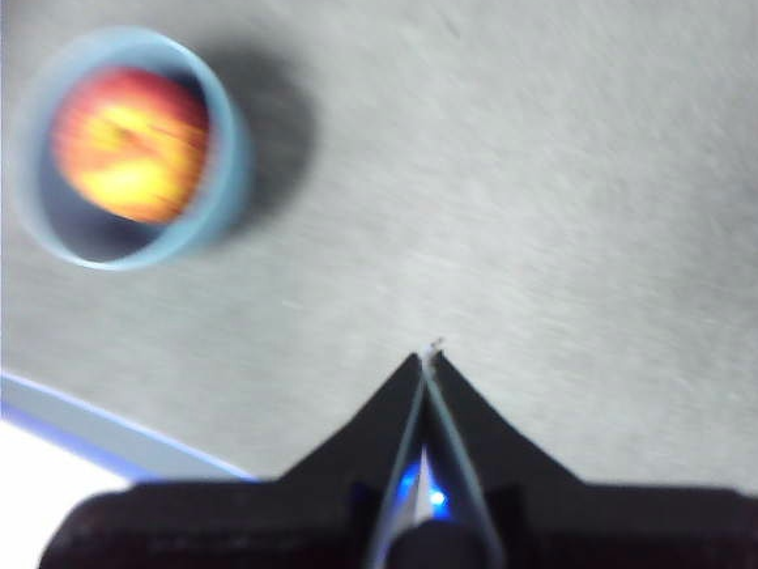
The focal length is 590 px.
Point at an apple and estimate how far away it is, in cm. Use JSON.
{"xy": [132, 130], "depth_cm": 28.4}
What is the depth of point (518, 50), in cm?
30.4
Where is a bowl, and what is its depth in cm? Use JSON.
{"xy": [94, 238], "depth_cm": 31.1}
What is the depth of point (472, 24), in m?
0.313
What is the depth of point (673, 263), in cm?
27.0
